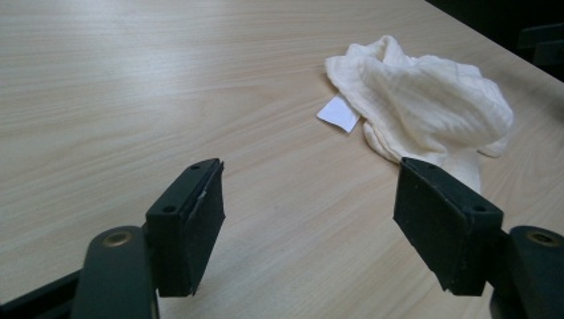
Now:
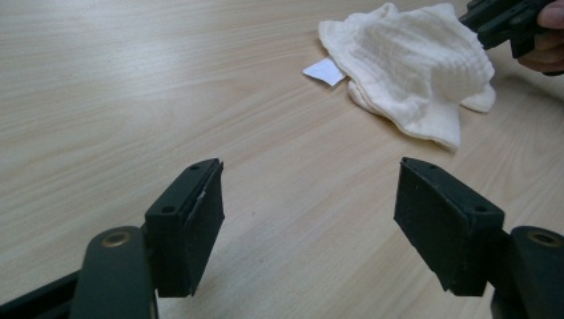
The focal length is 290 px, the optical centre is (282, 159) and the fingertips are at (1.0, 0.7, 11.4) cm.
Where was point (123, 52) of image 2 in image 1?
[136, 56]
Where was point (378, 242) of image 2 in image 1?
[382, 249]
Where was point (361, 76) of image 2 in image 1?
[376, 119]
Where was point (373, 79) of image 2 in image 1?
[388, 125]
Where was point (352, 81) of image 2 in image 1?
[368, 122]
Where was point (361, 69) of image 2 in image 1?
[375, 113]
